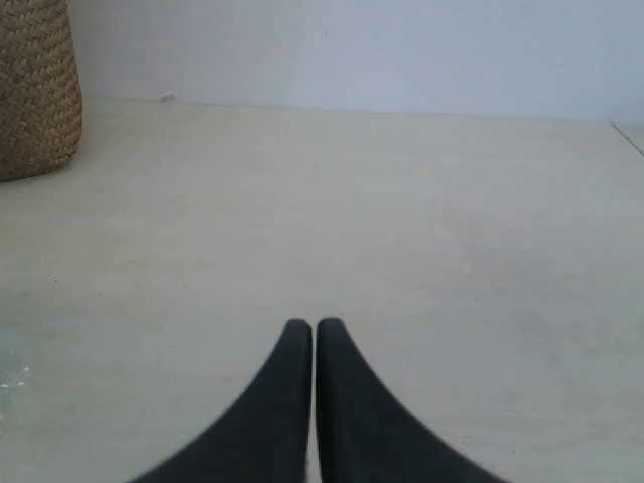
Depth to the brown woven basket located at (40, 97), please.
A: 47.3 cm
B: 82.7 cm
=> A: 47.3 cm
